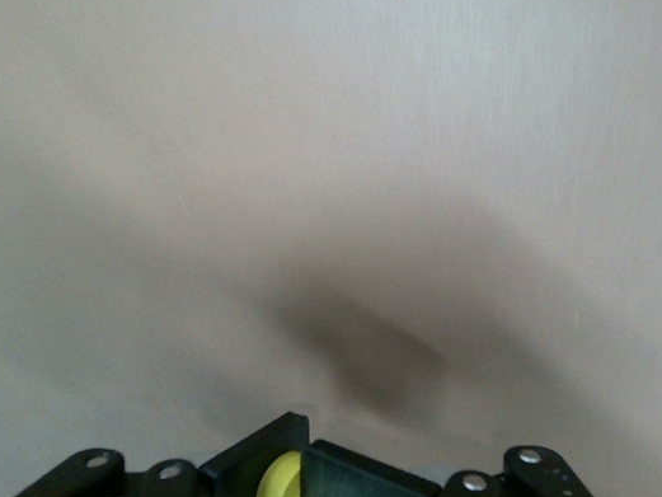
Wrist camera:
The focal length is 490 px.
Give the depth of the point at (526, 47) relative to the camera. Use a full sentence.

The point at (526, 47) lies at roughly 5 inches from the camera.

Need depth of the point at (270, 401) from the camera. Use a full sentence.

From the viewpoint of this photo, the point at (270, 401) is 6 inches away.

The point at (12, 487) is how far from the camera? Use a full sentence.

By my estimate, the point at (12, 487) is 7 inches from the camera.

